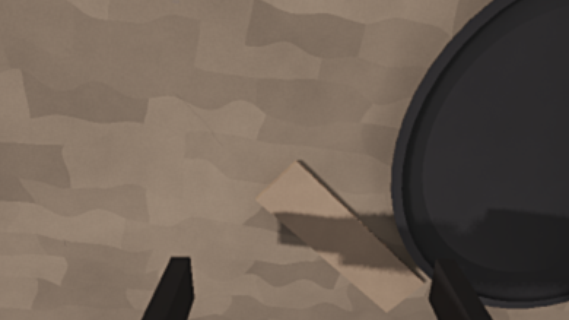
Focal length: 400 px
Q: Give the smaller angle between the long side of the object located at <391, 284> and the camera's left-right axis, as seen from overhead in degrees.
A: 46 degrees.
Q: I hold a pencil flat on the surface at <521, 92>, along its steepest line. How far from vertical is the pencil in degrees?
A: 90 degrees.
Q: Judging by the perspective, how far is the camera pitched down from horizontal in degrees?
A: 69 degrees.
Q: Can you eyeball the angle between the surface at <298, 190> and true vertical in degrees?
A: 90 degrees.
